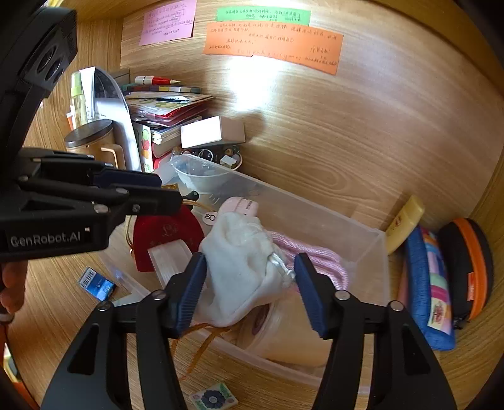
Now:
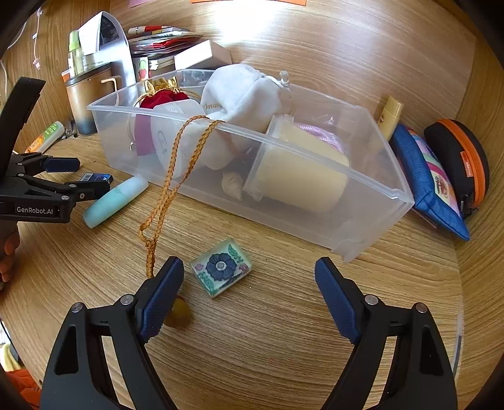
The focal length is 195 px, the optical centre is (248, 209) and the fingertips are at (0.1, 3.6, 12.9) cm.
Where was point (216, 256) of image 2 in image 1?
[210, 392]
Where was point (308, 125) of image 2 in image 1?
[318, 247]
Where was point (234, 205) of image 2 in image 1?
[230, 347]
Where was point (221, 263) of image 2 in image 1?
[213, 398]
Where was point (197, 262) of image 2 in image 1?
[194, 394]
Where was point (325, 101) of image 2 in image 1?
[341, 224]
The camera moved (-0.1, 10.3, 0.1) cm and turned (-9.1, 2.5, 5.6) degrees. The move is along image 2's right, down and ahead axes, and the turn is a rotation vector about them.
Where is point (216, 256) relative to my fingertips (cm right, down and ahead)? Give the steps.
Same point in image 1: (210, 392)
Lens distortion: too large to triangulate
Depth ~ 12.2 cm
Right of the camera = (x - centre x) * depth / focal length = (216 - 248) * 12.2 / 195 = -2.0 cm
Down from the camera = (y - centre y) * depth / focal length = (256 - 209) * 12.2 / 195 = 2.9 cm
Offset = (right, down, depth) - fingertips = (-2.0, 2.9, 12.2) - (0.1, 3.6, 12.9) = (-2.1, -0.7, -0.7) cm
Between the fingers? maybe
